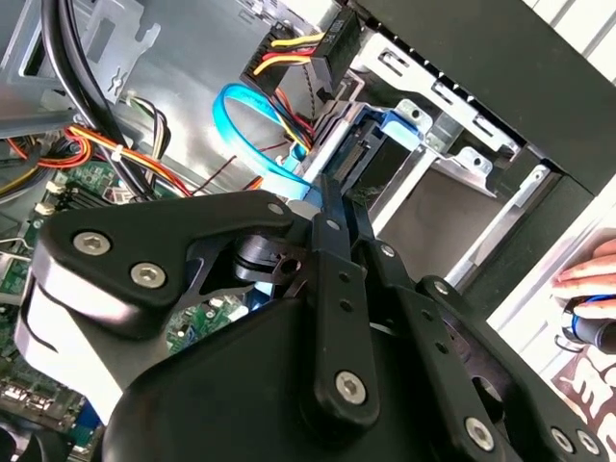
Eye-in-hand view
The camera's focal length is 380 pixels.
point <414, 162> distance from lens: 6.8 inches
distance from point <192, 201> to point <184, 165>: 9.3 inches
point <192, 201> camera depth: 3.8 inches
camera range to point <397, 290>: 3.9 inches
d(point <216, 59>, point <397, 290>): 10.2 inches
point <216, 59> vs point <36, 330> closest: point <36, 330>
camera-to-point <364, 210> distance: 5.9 inches
